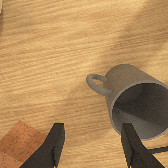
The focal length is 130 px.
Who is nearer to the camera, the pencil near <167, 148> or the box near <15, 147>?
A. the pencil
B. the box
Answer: B
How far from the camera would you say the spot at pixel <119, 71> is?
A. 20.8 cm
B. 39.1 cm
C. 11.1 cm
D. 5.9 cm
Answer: A
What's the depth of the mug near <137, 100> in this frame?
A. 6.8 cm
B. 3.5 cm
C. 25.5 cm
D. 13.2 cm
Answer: C
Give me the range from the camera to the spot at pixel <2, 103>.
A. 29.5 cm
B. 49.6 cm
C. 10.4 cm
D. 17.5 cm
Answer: A
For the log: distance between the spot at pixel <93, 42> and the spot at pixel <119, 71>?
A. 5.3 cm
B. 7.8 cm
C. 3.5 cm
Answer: B
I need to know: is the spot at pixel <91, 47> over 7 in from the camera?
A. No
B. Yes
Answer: B
